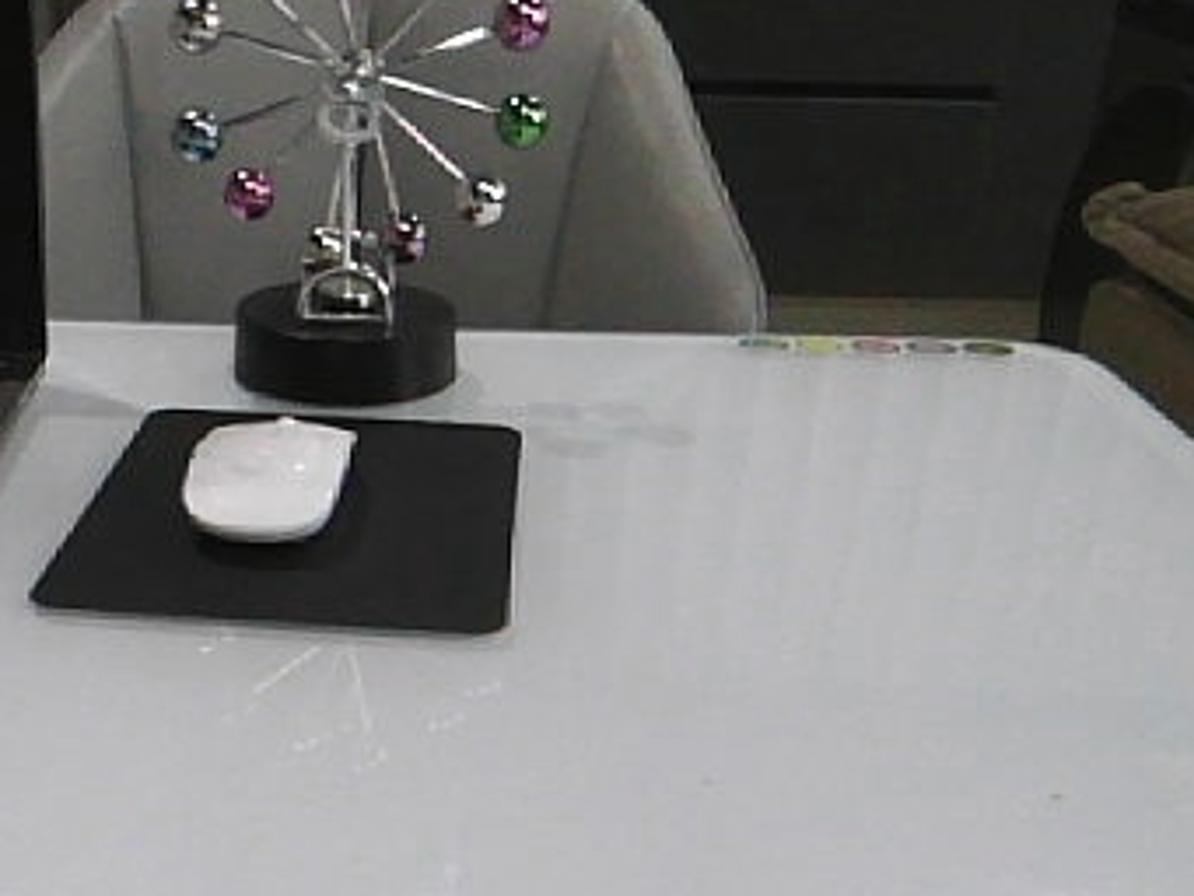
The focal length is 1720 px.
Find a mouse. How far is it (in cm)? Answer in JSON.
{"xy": [264, 477], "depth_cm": 63.8}
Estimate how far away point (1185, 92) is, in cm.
194.7
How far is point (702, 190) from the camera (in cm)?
95.6
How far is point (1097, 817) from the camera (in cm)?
48.2
